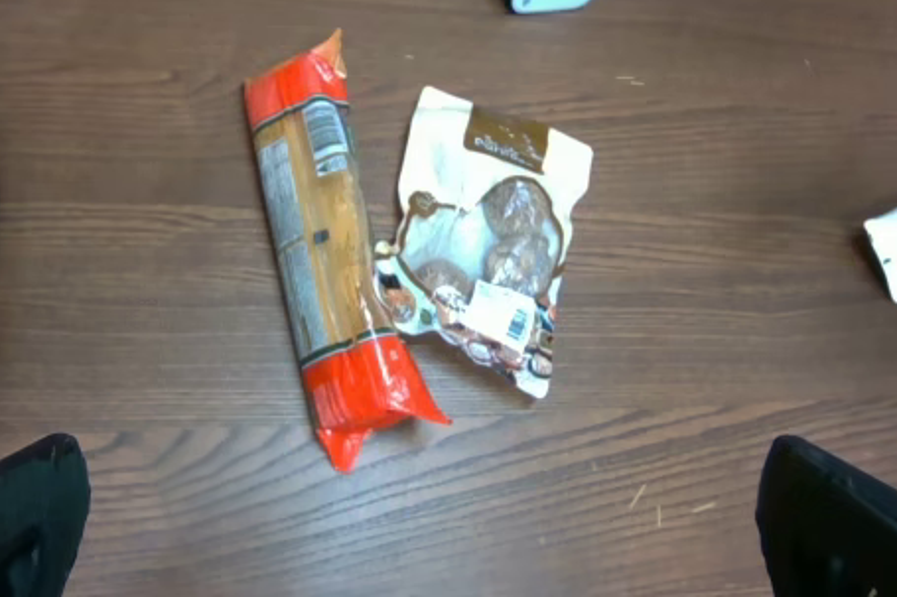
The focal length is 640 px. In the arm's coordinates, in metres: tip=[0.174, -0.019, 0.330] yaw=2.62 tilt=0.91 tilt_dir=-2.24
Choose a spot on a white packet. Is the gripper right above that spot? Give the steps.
White packet: at (495, 170)
Going straight down, the gripper lands at: (301, 523)
Error right in the image ≈ 0.127 m
Error up in the image ≈ 0.256 m
Image right, in the arm's axes = (cos(yaw), sin(yaw)) = (cos(2.62), sin(2.62)) = (-0.867, 0.498)
Image up, in the arm's axes = (-sin(yaw), cos(yaw)) = (-0.498, -0.867)
Move = error right × image right + error up × image up = 0.127 × (-0.867, 0.498) + 0.256 × (-0.498, -0.867) = (-0.238, -0.159) m
New position = tip + move = (0.174, -0.019) + (-0.238, -0.159) = (-0.064, -0.178) m
Length of the move = √((-0.238)² + (-0.159)²) = 0.286 m
Lined up (within 0.02 m)? 0.286 ≥ 0.02, so no
